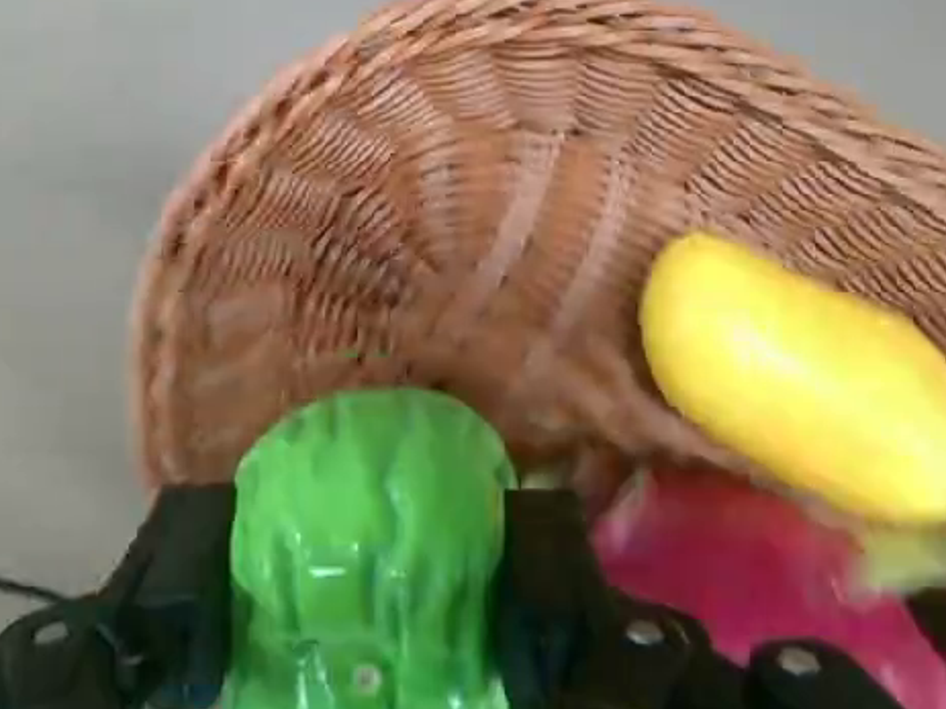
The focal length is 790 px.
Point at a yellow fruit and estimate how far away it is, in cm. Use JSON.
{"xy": [820, 383], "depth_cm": 23.3}
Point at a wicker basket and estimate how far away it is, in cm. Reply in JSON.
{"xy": [444, 203], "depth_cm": 28.7}
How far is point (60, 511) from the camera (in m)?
0.316
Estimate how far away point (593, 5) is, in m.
0.220
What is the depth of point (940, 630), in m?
0.247
